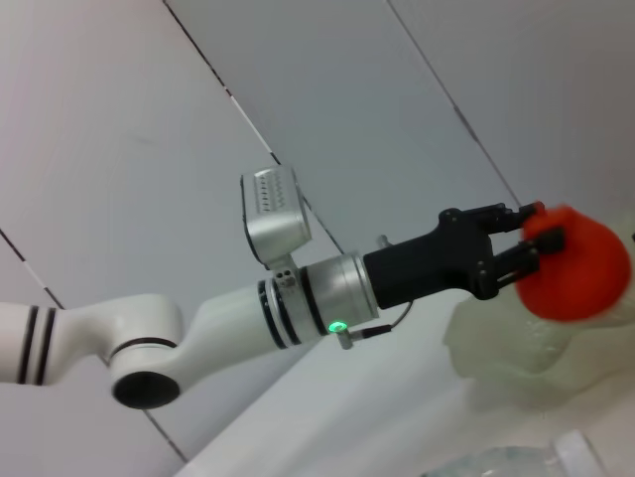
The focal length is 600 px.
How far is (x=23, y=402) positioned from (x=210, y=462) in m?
0.271

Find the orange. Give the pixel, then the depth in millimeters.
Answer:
(581, 279), 415 millimeters

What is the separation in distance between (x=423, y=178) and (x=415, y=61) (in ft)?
0.532

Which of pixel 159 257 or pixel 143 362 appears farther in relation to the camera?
pixel 159 257

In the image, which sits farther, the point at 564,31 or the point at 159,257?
the point at 159,257

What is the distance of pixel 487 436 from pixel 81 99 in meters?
0.710

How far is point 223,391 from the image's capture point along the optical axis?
93.1cm

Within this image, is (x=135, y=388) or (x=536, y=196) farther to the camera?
(x=536, y=196)

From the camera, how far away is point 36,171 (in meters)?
0.840

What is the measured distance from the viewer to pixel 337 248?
1.034m

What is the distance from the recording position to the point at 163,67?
92.0 centimetres

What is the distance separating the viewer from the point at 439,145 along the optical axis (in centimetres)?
72.3

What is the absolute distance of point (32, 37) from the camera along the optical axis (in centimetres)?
84.1

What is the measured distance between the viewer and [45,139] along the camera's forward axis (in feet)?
2.773

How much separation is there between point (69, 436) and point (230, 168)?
17.89 inches

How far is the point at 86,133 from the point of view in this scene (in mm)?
869

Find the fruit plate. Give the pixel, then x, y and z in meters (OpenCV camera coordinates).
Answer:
[517,344], at (0.176, 0.095, 0.550)

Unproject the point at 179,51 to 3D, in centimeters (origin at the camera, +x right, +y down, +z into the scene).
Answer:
(-22.3, -29.0, 93.2)

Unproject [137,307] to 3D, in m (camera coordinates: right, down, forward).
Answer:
(-0.149, 0.054, 0.483)
